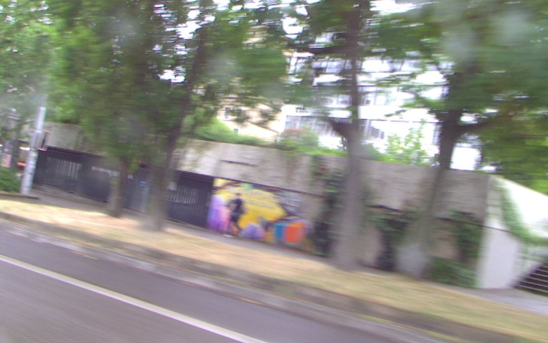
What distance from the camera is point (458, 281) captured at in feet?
50.2

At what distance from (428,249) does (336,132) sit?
9.29ft

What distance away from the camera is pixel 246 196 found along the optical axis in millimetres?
21700

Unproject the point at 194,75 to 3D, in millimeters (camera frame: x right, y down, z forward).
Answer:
(-2260, -2615, 14817)

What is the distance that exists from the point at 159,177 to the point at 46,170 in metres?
26.2

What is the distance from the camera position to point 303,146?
21608 millimetres

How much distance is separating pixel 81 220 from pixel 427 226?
9.36 m

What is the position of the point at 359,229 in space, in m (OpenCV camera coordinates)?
(1.64, 1.08, 9.78)

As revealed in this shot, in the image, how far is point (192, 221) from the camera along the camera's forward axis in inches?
977

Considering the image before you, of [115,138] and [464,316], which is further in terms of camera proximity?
[115,138]

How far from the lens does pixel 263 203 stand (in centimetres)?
2105

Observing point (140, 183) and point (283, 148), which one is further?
point (140, 183)

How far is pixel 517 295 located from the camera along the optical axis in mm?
14901

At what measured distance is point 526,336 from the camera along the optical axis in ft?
21.6

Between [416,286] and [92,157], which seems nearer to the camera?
[416,286]

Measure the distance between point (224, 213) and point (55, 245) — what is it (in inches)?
469

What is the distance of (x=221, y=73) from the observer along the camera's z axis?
8.86m

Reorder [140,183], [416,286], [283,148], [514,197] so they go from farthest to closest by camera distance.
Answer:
[140,183] > [283,148] > [514,197] > [416,286]

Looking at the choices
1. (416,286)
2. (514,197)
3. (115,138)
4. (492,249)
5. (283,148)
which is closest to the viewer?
(416,286)

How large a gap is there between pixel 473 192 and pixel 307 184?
6284 mm

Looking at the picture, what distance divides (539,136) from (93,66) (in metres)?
11.2

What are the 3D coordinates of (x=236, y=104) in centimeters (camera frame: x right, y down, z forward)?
(-110, -189, 1526)

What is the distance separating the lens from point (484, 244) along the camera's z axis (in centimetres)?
1527
